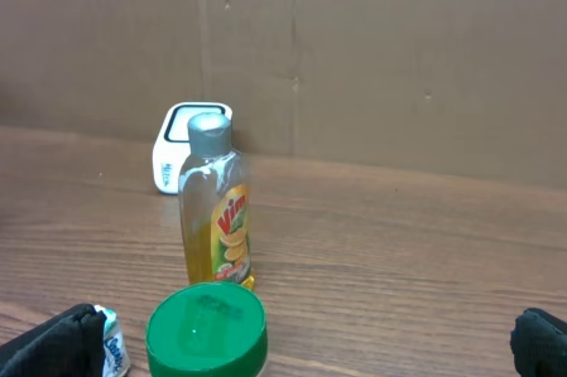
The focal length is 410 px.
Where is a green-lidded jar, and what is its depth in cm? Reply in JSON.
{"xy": [205, 338], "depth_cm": 21.5}
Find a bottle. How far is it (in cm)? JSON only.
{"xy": [214, 178], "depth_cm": 30.0}
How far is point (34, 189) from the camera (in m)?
0.533
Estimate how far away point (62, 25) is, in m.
0.663
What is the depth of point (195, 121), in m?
0.290
